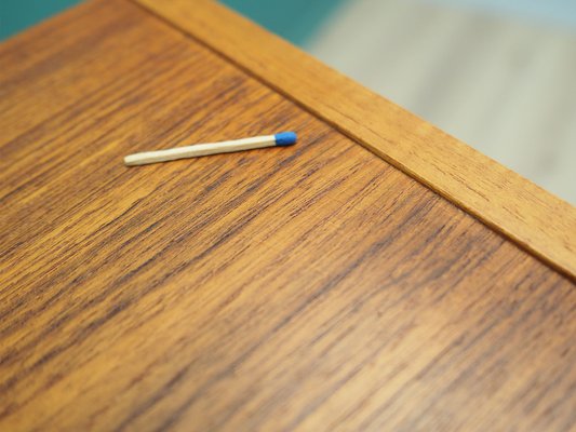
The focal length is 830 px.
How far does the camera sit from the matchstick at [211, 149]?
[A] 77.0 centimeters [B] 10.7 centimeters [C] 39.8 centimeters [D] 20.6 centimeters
[D] 20.6 centimeters

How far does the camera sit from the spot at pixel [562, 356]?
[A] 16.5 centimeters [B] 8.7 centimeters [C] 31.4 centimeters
[A] 16.5 centimeters

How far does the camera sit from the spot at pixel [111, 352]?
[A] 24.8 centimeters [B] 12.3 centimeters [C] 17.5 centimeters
[C] 17.5 centimeters

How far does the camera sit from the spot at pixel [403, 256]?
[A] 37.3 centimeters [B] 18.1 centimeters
[B] 18.1 centimeters

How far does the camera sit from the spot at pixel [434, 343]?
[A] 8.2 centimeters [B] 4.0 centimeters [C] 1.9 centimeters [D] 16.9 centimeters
[D] 16.9 centimeters

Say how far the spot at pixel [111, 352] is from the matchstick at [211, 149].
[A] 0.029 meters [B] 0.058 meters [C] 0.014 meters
[B] 0.058 meters

